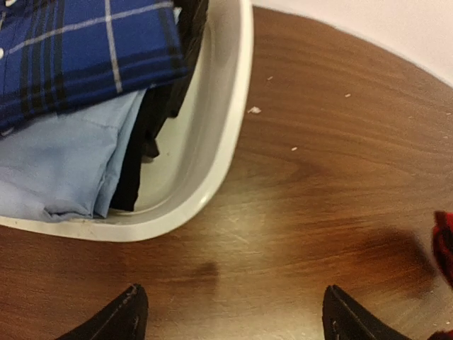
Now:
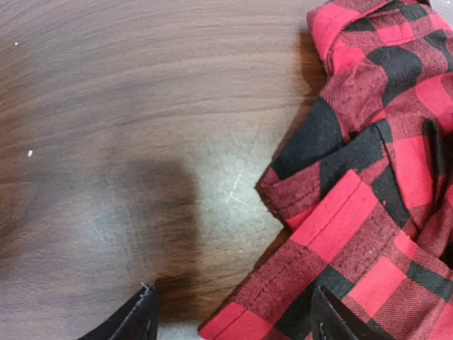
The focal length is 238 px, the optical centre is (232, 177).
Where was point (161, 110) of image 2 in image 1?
[349, 153]
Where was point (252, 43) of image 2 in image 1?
[374, 135]
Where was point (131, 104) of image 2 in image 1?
[340, 147]
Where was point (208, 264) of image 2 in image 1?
[359, 216]
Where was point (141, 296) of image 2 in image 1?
on the gripper
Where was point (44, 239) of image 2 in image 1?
[300, 194]
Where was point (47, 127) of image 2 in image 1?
[304, 141]
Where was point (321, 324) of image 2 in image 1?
on the gripper
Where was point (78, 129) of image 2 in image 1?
[320, 149]
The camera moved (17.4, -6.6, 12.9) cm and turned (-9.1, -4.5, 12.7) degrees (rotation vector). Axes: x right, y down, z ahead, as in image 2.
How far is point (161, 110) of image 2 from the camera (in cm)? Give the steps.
Same point in image 1: (349, 153)
Lens distortion: too large to triangulate
Estimated depth: about 10.3 cm
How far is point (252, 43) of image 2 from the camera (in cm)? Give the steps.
Same point in image 1: (374, 135)
Lens distortion: too large to triangulate
Estimated depth: about 11.3 cm
